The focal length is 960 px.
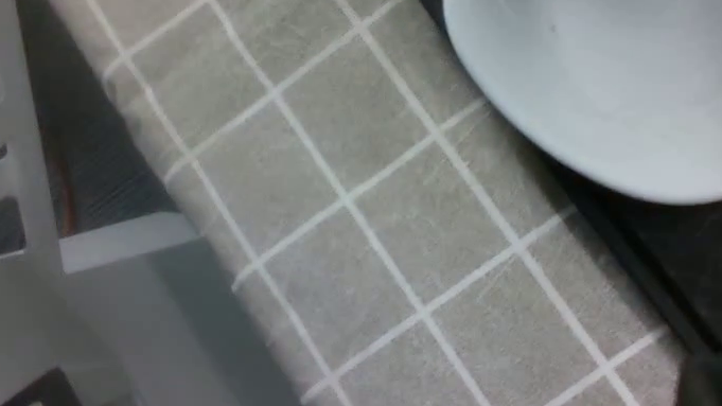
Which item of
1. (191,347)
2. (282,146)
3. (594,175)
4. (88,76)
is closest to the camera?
(594,175)

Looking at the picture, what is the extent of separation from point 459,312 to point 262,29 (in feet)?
0.41

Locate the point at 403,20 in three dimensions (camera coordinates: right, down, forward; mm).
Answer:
(15, -65, 338)

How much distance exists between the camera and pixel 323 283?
0.33m

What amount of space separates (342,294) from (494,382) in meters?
0.06

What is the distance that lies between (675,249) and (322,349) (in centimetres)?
12.1

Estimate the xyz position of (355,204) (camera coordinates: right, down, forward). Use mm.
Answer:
(-2, 0, 333)

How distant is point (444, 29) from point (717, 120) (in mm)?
92

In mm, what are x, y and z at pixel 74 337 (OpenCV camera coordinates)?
(-161, 76, 551)

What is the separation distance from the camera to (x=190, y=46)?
356mm

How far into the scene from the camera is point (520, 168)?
322 mm

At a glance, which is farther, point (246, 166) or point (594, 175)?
point (246, 166)

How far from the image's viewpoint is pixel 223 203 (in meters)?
0.34

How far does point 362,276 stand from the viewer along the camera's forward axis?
1.080 ft

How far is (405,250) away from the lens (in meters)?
0.33

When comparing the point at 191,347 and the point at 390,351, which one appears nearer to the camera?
the point at 390,351

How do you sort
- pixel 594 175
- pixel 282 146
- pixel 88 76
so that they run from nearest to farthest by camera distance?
pixel 594 175 → pixel 282 146 → pixel 88 76

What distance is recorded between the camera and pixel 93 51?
1.200 ft

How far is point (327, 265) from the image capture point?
1.092 feet

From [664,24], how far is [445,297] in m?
0.12

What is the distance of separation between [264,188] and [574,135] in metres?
0.11

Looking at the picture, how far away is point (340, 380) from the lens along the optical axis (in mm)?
326

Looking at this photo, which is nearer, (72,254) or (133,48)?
(133,48)
